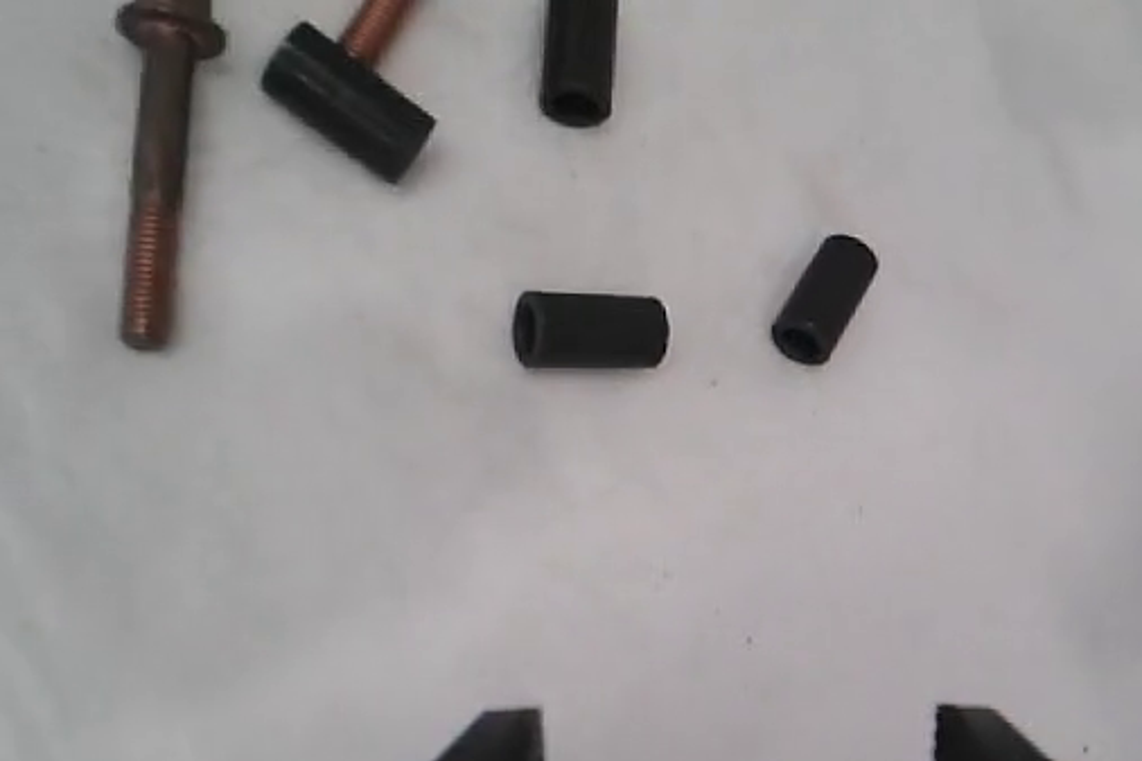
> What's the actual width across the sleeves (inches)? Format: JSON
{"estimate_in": 0.7}
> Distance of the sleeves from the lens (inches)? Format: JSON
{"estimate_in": 10.2}
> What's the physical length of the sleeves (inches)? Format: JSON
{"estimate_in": 1.5}
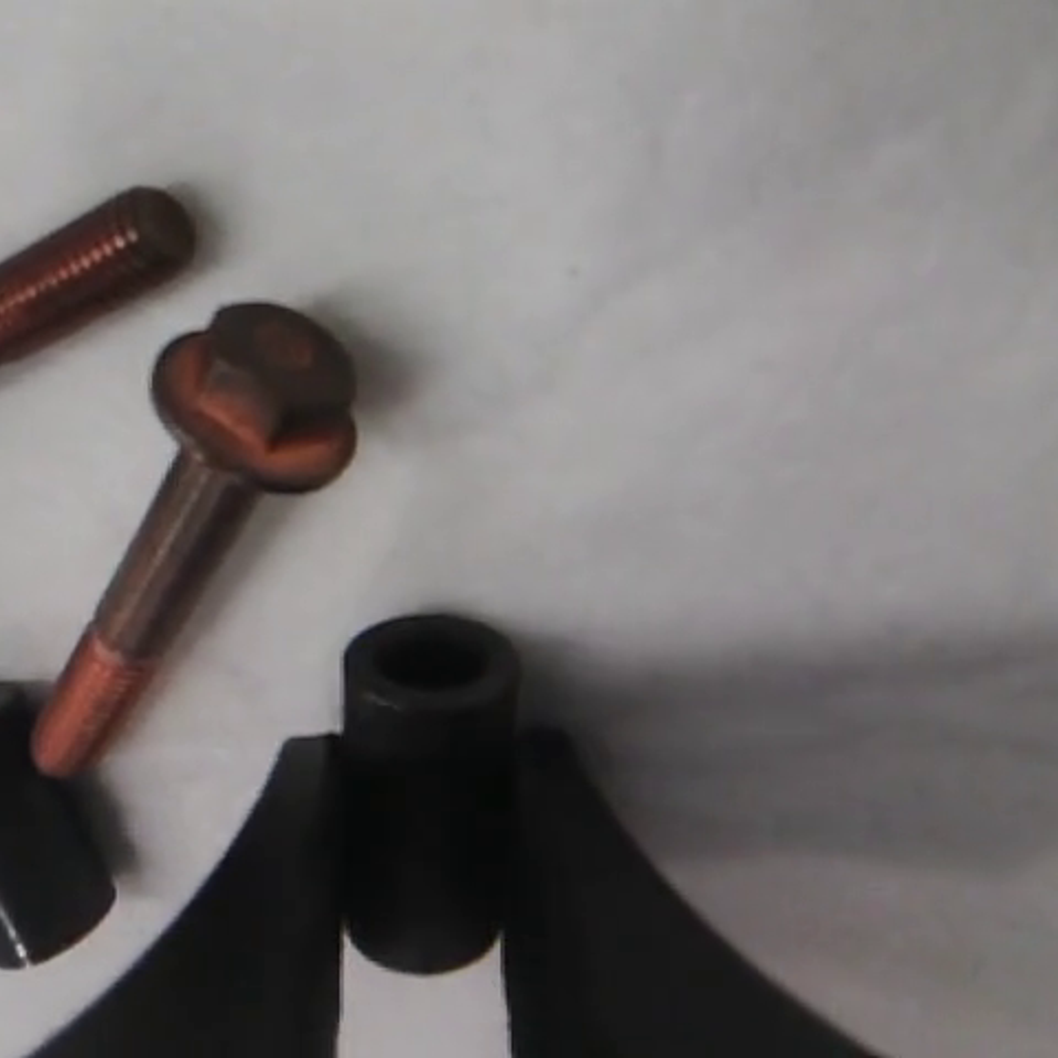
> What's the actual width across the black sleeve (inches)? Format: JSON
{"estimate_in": 0.6}
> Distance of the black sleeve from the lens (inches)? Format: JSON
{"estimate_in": 4.0}
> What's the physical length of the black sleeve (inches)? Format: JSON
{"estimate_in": 1.4}
